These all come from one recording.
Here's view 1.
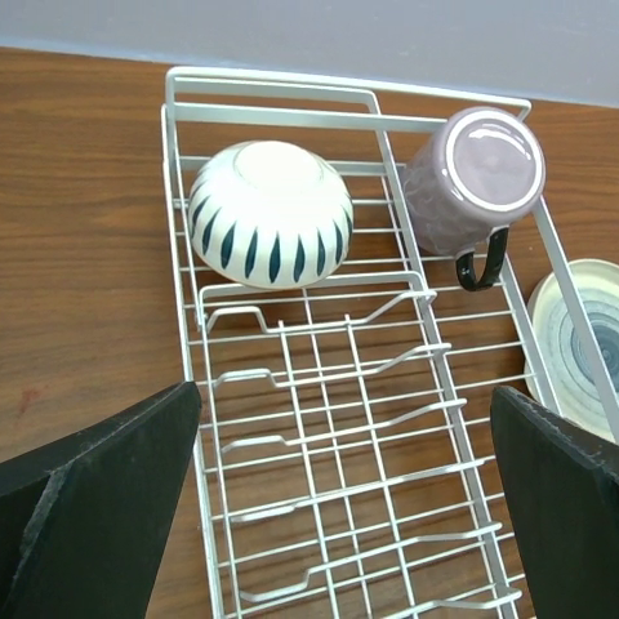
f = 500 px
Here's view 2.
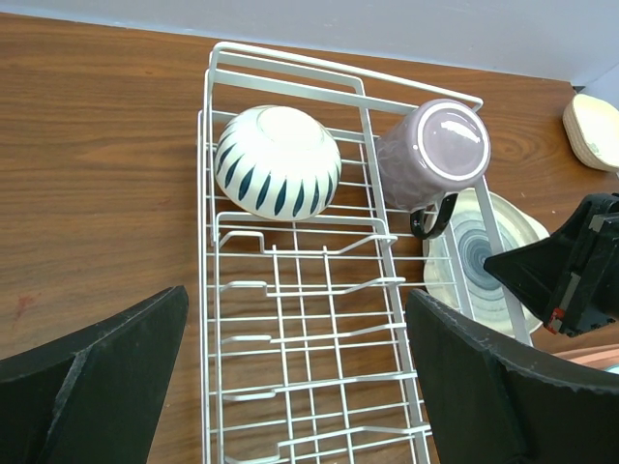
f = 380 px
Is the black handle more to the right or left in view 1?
right
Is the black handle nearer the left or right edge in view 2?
right
